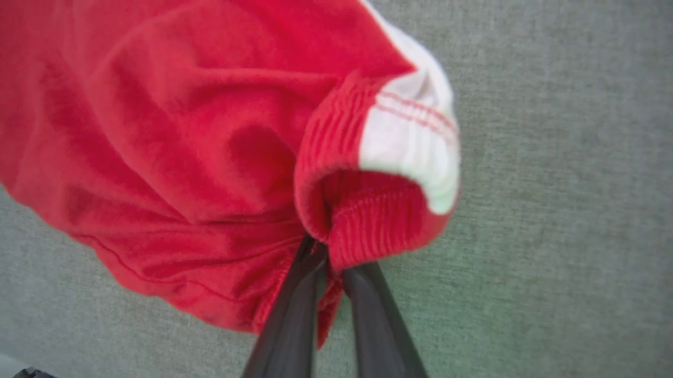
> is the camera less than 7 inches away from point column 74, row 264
yes
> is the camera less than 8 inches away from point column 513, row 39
yes
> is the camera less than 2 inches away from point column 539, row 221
no
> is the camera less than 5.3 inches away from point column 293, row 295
yes
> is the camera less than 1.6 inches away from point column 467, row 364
no
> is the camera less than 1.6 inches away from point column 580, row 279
no
